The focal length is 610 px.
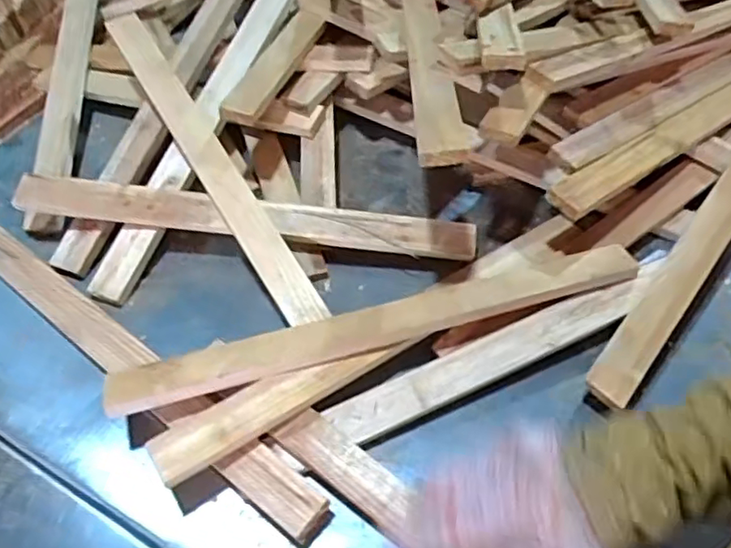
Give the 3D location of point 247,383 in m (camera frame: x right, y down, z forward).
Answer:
(-0.102, 0.095, 0.527)

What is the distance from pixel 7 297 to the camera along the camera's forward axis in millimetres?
640

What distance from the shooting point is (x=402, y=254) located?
656 mm

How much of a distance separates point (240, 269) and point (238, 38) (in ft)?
1.027

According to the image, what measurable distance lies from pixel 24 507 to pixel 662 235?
0.703m

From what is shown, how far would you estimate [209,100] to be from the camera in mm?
754

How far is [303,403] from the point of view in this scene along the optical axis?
53.2 cm

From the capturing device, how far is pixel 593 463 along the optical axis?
0.365 meters

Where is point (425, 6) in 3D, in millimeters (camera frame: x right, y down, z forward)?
(73, -325, 739)

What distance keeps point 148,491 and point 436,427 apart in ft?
0.855

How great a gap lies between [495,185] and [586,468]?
45.4 centimetres

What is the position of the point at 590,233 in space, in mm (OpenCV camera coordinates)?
(250, -46, 675)

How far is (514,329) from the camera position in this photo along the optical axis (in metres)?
0.591

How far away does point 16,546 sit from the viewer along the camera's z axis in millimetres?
506

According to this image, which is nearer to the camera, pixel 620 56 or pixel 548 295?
pixel 548 295

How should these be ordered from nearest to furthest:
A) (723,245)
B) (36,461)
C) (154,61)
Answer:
(36,461) < (723,245) < (154,61)

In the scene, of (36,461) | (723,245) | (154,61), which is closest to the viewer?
(36,461)

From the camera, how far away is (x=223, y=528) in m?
0.514

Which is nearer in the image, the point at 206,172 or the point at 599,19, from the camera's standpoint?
the point at 206,172

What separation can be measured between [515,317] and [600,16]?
1.385 ft

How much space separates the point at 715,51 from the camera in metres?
0.793

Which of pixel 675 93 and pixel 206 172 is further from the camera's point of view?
pixel 675 93

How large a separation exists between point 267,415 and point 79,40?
0.615 m
